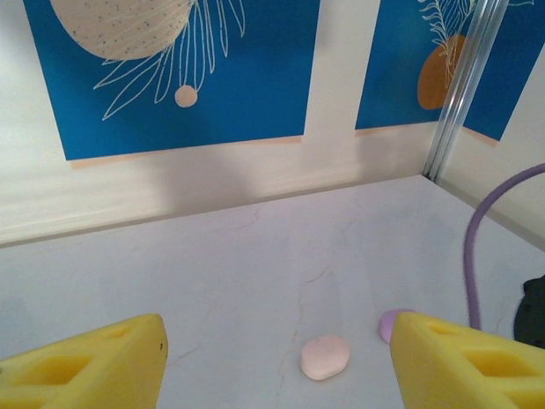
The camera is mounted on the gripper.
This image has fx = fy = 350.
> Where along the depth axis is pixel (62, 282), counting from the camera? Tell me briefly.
Approximately 488 mm.
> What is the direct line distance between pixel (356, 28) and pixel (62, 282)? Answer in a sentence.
It's about 631 mm.
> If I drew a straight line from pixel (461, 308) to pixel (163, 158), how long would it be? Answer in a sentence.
I'd say 526 mm.
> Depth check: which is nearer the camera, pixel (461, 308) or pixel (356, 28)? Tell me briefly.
pixel (461, 308)
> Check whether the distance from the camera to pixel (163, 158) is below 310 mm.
No.
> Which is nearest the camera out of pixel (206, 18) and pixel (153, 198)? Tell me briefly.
Pixel (206, 18), it seems.
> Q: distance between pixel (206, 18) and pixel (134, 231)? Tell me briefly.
Roughly 361 mm in a straight line.
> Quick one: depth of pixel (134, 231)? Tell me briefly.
Around 596 mm.
